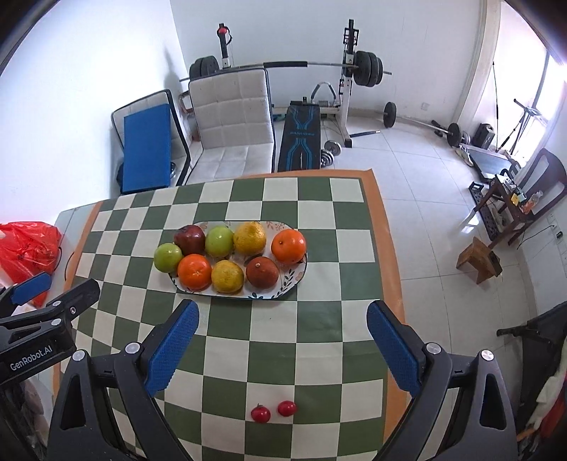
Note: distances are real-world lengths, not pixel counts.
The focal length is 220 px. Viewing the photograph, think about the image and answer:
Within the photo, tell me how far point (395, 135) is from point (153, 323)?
91.10 inches

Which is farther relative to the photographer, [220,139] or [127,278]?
[220,139]

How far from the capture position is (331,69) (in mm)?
1497

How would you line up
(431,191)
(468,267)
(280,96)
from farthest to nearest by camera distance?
(280,96) → (431,191) → (468,267)

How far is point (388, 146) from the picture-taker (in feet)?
5.510

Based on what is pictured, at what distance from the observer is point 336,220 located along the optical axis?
1.480 ft

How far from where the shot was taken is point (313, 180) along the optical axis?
51.0 cm

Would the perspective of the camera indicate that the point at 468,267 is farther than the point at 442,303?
Yes

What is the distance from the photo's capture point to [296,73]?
1566mm

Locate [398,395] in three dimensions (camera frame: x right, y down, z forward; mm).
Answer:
(203, 269, 269)

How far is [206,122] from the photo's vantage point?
0.955m

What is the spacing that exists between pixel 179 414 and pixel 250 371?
171 millimetres

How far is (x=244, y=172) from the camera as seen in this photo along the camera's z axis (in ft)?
3.159

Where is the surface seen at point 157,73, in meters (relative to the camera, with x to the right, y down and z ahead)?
(-0.948, -1.274, 1.095)

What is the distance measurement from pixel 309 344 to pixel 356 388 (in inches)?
4.57

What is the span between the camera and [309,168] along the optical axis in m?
1.387

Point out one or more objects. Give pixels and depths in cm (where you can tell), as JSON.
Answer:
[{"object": "oval patterned plate", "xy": [296, 278], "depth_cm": 36.8}, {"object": "dark red apple", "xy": [190, 238], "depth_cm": 37.3}, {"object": "brown fruit", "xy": [262, 271], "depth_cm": 34.4}, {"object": "red plastic bag", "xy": [30, 250]}]

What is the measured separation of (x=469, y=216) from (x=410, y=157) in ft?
2.429
